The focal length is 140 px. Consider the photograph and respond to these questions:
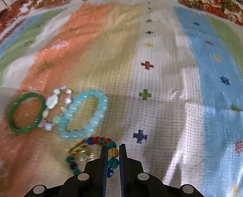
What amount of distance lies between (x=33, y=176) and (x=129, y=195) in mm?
141

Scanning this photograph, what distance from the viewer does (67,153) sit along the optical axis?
0.150m

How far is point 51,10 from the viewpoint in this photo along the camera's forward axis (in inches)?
18.34

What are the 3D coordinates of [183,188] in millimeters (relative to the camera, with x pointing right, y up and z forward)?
(32, -44, 57)

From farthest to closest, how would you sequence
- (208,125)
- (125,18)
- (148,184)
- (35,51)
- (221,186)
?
(125,18)
(35,51)
(208,125)
(221,186)
(148,184)

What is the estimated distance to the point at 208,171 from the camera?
127 mm

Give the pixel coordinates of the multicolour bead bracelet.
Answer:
(112,153)

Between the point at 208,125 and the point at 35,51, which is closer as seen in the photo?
the point at 208,125

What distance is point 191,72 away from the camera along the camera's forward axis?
0.680 ft

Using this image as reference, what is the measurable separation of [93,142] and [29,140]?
9.5 centimetres

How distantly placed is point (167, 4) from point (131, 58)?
0.343 metres

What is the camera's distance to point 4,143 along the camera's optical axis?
157mm

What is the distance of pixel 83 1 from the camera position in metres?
0.461

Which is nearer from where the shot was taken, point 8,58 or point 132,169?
point 132,169

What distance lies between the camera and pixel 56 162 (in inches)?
5.68

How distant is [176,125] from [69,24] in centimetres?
36.3

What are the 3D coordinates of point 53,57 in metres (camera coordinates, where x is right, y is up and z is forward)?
(-0.136, 0.087, 0.260)

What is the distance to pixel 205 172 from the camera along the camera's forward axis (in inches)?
5.00

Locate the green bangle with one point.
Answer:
(26, 113)
